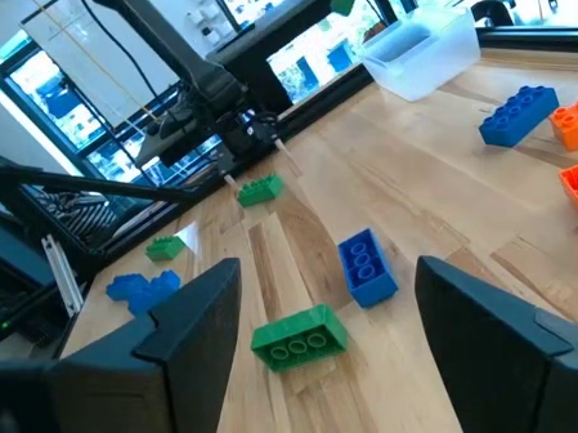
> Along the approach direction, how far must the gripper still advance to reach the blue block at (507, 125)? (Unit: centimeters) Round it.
28
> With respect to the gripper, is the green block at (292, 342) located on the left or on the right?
left
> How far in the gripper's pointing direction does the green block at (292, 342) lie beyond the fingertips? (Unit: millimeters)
151
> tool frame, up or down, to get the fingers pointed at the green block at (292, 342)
down
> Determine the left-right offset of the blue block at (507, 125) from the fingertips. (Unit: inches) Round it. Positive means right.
+7
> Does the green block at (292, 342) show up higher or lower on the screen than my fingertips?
lower
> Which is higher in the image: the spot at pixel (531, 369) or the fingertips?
the fingertips
